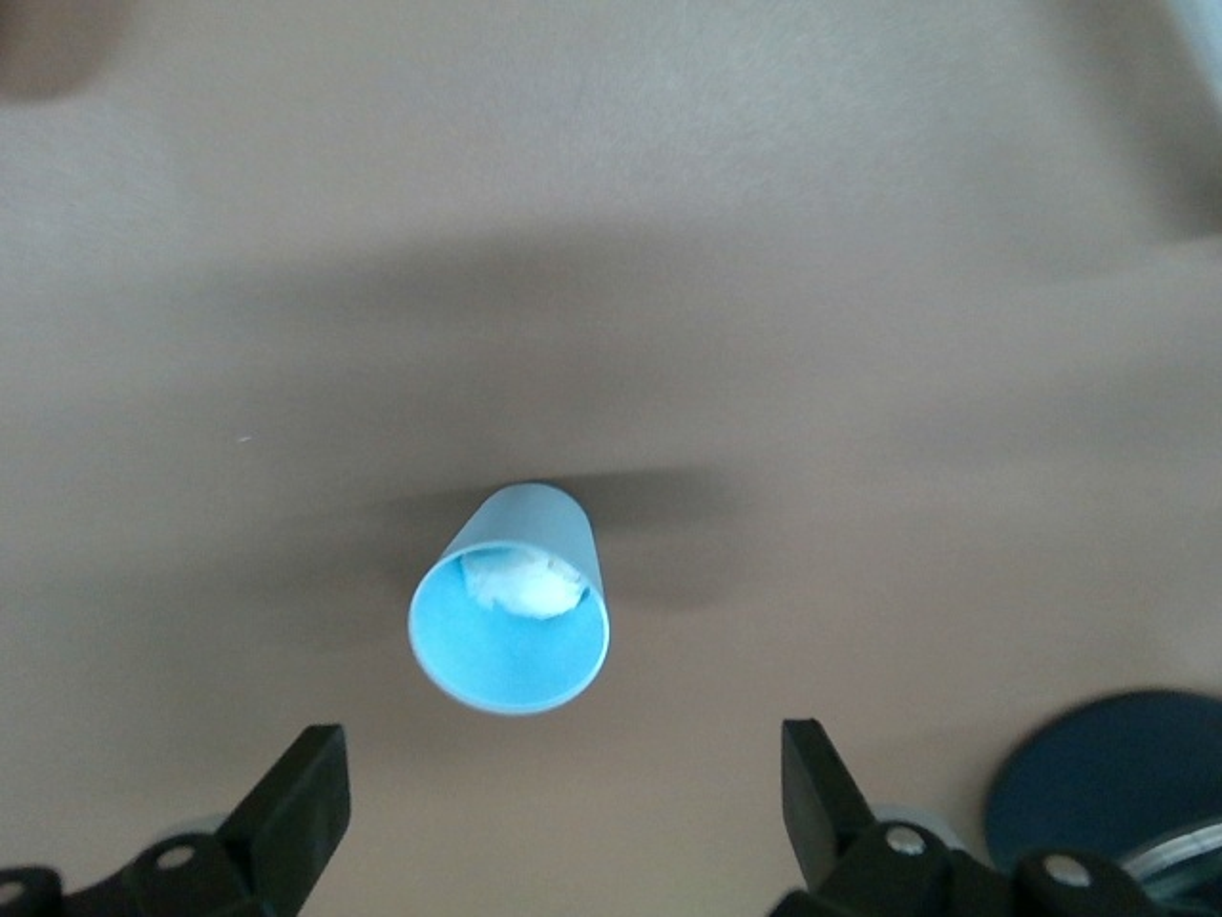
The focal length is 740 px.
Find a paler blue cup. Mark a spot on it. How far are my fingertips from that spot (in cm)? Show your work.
Where the fingertips would meet: at (567, 730), depth ≈ 16.4 cm
Paler blue cup: at (503, 660), depth ≈ 33.3 cm
Forward = object depth - fingertip depth = 33.3 - 16.4 = 16.9 cm
Right of the fingertips ≈ -4.0 cm
Down from the fingertips ≈ 3.0 cm
Distance = √(forward² + right² + down²) = √(16.9² + (-4.0)² + 3.0²) = 17.6 cm
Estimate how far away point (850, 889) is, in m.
0.093
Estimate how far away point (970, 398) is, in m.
0.337
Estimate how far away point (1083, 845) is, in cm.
33.9
